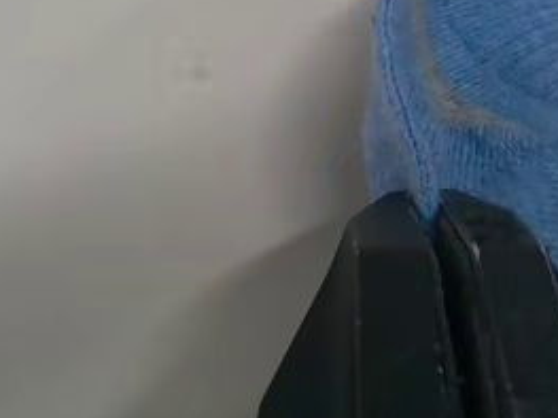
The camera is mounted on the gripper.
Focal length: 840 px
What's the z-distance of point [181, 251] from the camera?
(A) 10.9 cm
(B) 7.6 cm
(A)
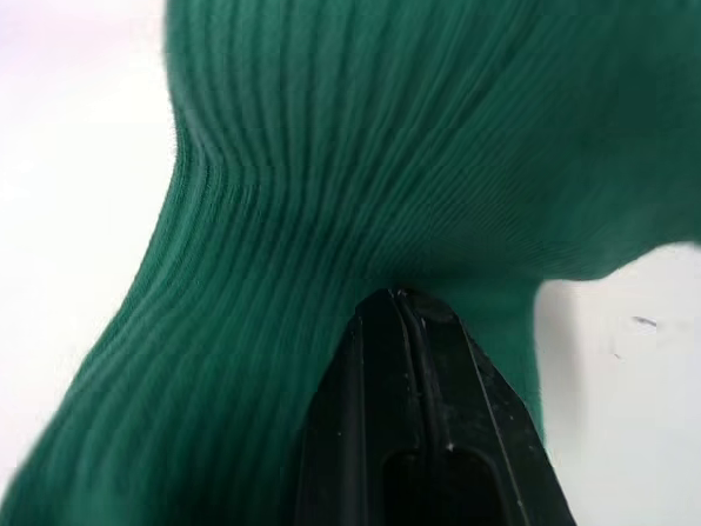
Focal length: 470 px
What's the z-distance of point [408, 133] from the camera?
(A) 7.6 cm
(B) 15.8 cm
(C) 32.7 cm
(A)
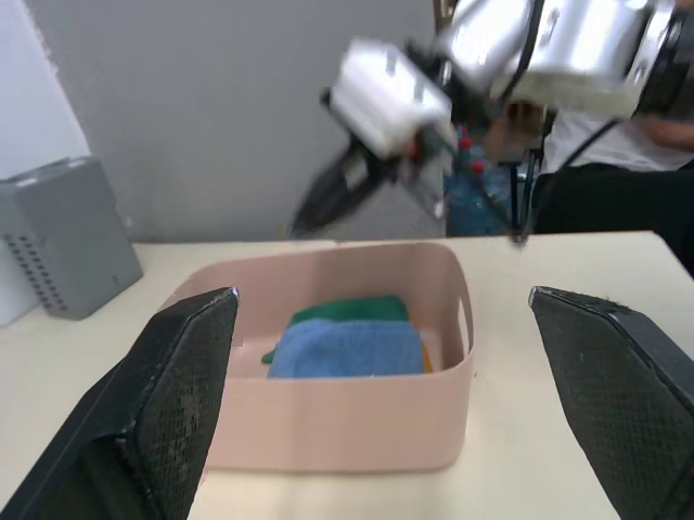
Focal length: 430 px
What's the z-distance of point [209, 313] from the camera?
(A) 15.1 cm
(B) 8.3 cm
(B)
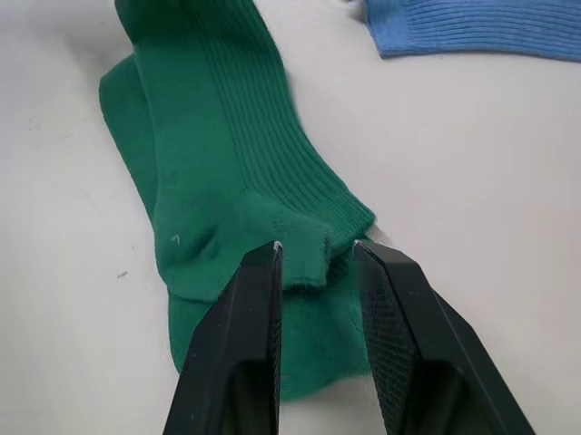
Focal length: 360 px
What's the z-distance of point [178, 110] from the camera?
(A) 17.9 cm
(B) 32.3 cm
(A)
